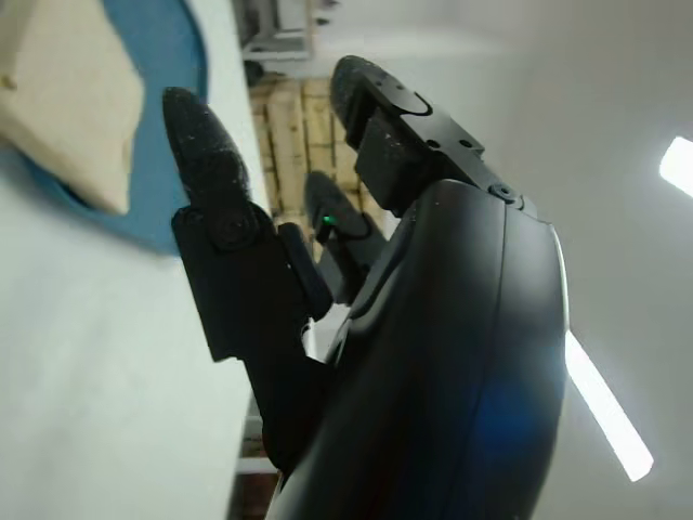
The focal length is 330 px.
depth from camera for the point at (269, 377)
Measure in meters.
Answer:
0.070 meters
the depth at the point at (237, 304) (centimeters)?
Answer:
7.2 centimeters
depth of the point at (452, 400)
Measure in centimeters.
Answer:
5.3 centimeters
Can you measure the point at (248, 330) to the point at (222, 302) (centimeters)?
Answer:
0.9 centimeters
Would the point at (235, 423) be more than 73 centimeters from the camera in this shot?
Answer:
No
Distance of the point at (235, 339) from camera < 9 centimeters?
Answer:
Yes
